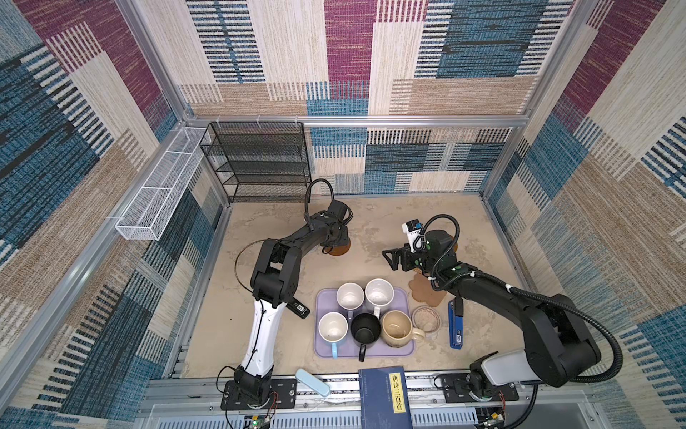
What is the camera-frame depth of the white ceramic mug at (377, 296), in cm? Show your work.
Edges: (369, 312), (385, 279)
Real size ≈ 11.3 cm
Size in pixels = √((385 − 369)² + (312 − 279)²) = 37 px
Focal length ≈ 270 px
Distance = focal length × real size / size in pixels = 270 × 11.3 / 37 = 82.5 cm
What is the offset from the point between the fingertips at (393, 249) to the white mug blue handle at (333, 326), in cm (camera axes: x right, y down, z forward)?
-19.8, 23.9, -4.5
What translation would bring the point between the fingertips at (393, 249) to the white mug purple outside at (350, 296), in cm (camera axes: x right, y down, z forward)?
-14.4, 15.5, 0.2
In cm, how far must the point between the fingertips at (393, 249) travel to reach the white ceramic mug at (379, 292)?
15.4
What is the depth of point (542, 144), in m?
0.90
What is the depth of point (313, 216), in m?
0.79
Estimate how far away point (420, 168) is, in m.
1.17
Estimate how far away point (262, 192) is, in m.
1.23
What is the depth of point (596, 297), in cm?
72.3
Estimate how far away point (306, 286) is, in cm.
96.5
